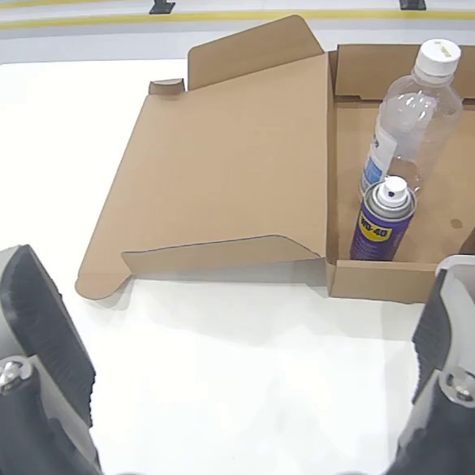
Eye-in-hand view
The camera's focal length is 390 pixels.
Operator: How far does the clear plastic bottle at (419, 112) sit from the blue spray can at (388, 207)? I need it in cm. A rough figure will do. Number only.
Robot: 8
